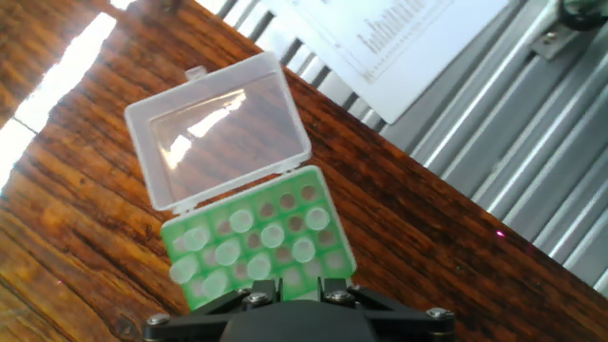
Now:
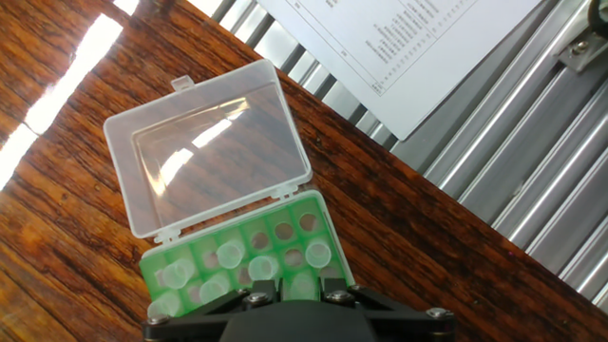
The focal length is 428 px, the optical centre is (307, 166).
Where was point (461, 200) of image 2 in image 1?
[444, 177]
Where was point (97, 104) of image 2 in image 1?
[112, 95]
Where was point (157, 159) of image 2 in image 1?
[170, 143]
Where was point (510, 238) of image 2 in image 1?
[488, 210]
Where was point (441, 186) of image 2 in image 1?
[426, 164]
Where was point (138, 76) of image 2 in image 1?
[149, 70]
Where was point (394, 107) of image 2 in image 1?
[383, 94]
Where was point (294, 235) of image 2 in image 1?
[296, 203]
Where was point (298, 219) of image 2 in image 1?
[300, 190]
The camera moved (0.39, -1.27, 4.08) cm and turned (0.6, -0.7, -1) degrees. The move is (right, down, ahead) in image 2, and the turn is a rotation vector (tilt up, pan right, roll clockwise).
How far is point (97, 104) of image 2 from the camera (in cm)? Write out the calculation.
In image 1: (112, 95)
Lens distortion: small
Corrected for the turn = (112, 95) rotated by (-0.6, 0.7, 1) degrees = (120, 97)
Shift in x = 120 − 97 = 23 px
Pixels from centre = 120 − 307 = -187 px
Depth = (focal length × move right − pixels from centre × move ahead) / shift = (428 × 0.39 − (-187) × 4.08) / 23 = (166.92 − (-762.96)) / 23 = 929.88 / 23 = 40.4 cm
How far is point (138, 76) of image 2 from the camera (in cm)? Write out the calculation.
In image 1: (149, 70)
Lens distortion: small
Corrected for the turn = (149, 70) rotated by (-0.6, 0.7, 1) degrees = (157, 72)
Shift in x = 157 − 138 = 19 px
Pixels from centre = 157 − 307 = -150 px
Depth = (focal length × move right − pixels from centre × move ahead) / shift = (428 × 0.39 − (-150) × 4.08) / 19 = (166.92 − (-612)) / 19 = 778.92 / 19 = 41.0 cm
